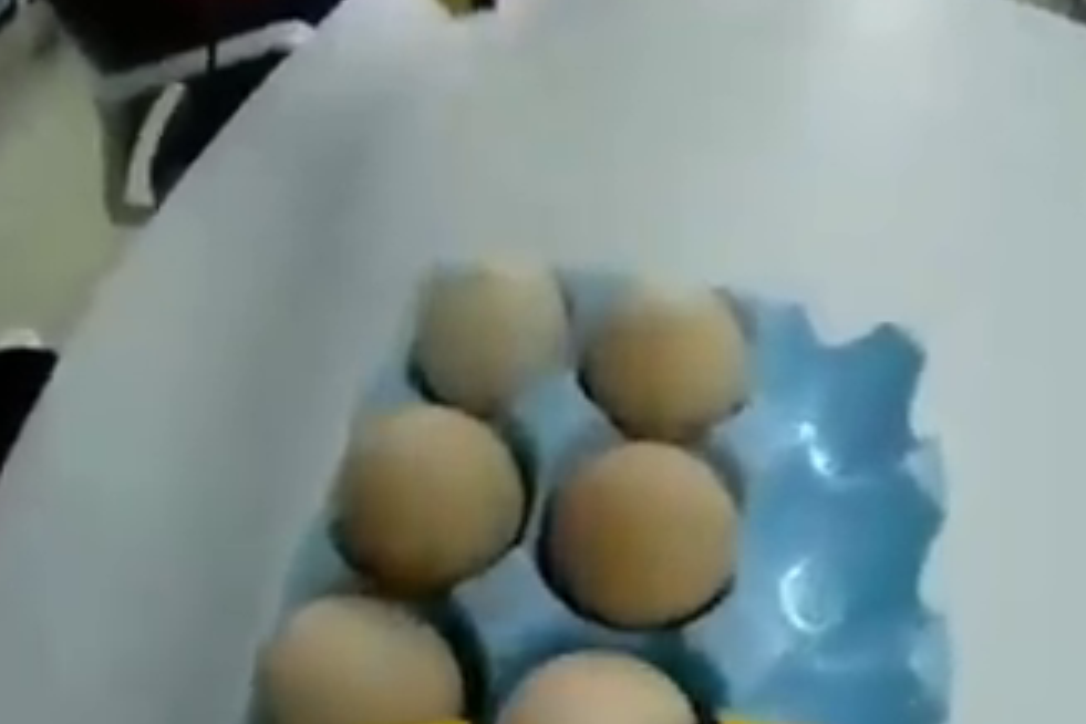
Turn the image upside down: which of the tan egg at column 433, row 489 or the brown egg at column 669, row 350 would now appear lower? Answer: the brown egg
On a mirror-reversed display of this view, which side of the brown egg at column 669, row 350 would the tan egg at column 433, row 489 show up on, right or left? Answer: right
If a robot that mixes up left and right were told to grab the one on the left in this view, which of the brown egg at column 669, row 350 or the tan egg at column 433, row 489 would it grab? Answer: the brown egg
